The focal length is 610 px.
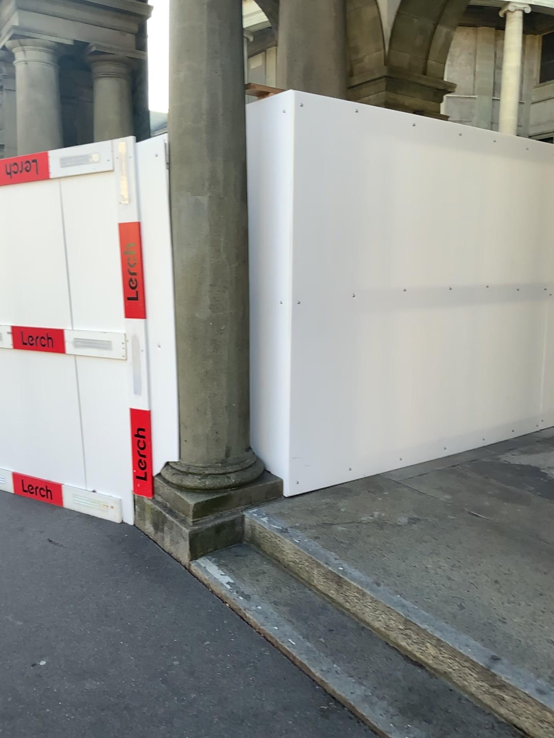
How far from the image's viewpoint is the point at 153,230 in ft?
10.3

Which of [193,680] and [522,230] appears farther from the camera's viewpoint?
[522,230]

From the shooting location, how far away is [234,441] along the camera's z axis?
3283 millimetres

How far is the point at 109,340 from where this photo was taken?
344 centimetres

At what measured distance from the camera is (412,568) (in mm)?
2598

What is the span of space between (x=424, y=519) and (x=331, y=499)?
0.52 metres

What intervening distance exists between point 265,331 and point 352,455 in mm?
880

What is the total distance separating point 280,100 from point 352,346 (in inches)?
52.5

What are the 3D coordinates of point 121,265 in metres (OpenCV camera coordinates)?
(-0.83, -0.51, 3.27)

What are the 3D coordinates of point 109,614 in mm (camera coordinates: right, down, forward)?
(-718, 1095, 2648)

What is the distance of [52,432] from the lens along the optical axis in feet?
12.8

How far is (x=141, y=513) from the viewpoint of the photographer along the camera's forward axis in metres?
3.46

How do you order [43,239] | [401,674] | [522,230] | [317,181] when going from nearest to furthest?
1. [401,674]
2. [317,181]
3. [43,239]
4. [522,230]

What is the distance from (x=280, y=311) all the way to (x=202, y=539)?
1.23 m

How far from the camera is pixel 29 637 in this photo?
2506 millimetres

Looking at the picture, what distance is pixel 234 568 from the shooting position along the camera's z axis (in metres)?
2.93

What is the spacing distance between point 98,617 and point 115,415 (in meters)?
1.20

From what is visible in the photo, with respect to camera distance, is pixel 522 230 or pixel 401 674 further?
pixel 522 230

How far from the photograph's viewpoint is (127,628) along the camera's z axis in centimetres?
254

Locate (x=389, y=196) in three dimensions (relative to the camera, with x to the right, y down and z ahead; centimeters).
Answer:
(64, -93, 344)

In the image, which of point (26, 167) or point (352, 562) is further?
point (26, 167)

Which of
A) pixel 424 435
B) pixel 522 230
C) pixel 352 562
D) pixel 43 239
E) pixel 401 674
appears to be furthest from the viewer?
pixel 522 230

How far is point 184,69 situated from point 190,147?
35 centimetres
